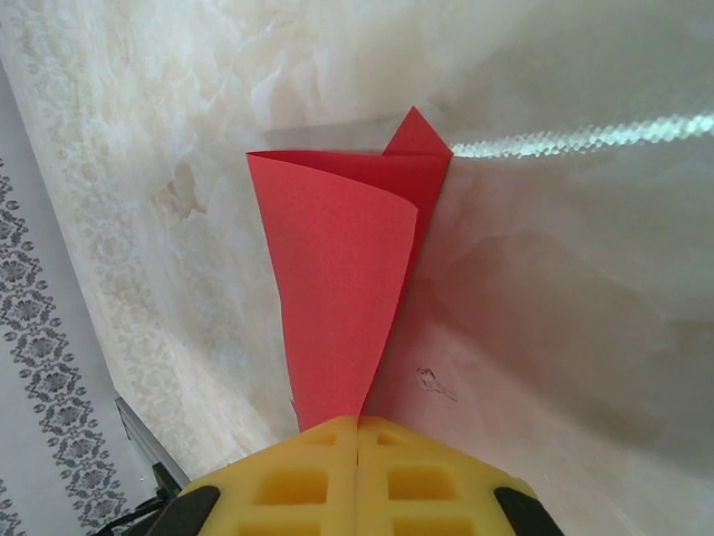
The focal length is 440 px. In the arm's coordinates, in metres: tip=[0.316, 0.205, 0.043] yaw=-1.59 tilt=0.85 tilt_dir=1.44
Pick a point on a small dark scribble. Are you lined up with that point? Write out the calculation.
Small dark scribble: at (435, 383)
Spot straight below the gripper: (457, 376)
Error right in the image ≈ -0.007 m
Error up in the image ≈ -0.006 m
Image right, in the arm's axes = (cos(yaw), sin(yaw)) = (cos(-1.59), sin(-1.59)) = (-0.019, -1.000)
Image up, in the arm's axes = (-sin(yaw), cos(yaw)) = (1.000, -0.019)
Move = error right × image right + error up × image up = -0.007 × (-0.019, -1.000) + (-0.006) × (1.000, -0.019) = (-0.006, 0.007) m
Target = tip + move = (0.316, 0.205) + (-0.006, 0.007) = (0.310, 0.212) m
Distance to move = √((-0.006)² + 0.007²) = 0.009 m
Lined up (within 0.02 m)? 0.009 < 0.02, so yes
